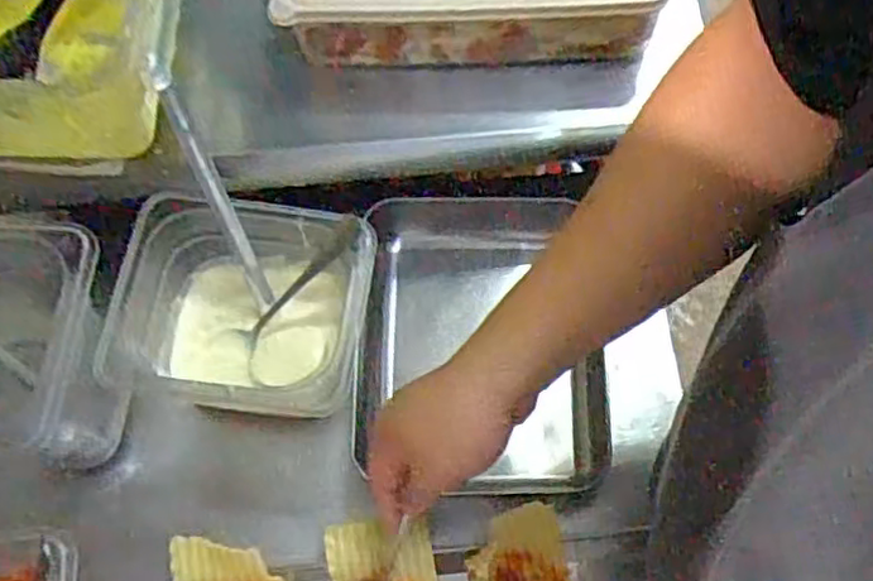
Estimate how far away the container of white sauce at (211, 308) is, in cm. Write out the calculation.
Opposite edges: (114, 287), (363, 327)
Physical span ~ 19.4 cm
Apparent span = sqrt((363 - 114)**2 + (327 - 287)**2) = 252 px
Focal length ~ 800 px
Distance = focal length * physical span / apparent span = 800 * 19.4 / 252 = 61.6 cm
